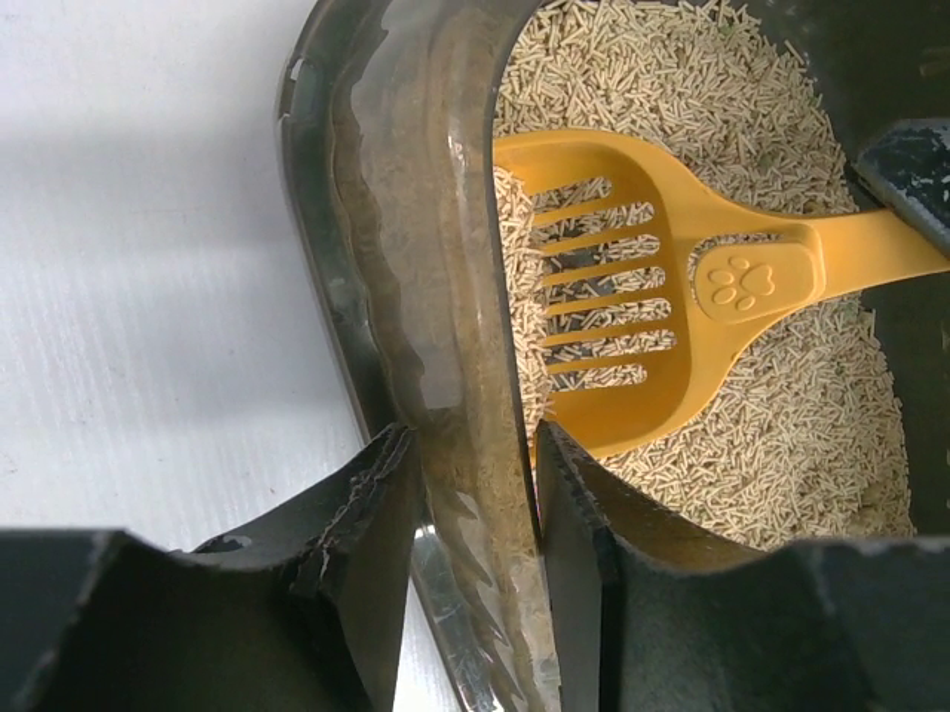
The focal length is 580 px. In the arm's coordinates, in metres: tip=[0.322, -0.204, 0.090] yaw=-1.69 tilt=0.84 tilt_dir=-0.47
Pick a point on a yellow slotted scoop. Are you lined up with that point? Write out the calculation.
Yellow slotted scoop: pixel (747, 288)
Spot straight below the gripper: (475, 432)
Error right in the picture ≈ 0.070 m
Error up in the picture ≈ 0.037 m
Picture right, in the arm's axes = (cos(yaw), sin(yaw)) = (cos(-1.69), sin(-1.69)) = (-0.119, -0.993)
Picture up, in the arm's axes = (-sin(yaw), cos(yaw)) = (0.993, -0.119)
Move = error right · picture right + error up · picture up = 0.070 · (-0.119, -0.993) + 0.037 · (0.993, -0.119) = (0.028, -0.074) m
New position = tip + move = (0.322, -0.204) + (0.028, -0.074) = (0.350, -0.278) m
Distance to move = √(0.028² + (-0.074)²) = 0.079 m
Lined up (within 0.02 m)? 0.079 ≥ 0.02, so no
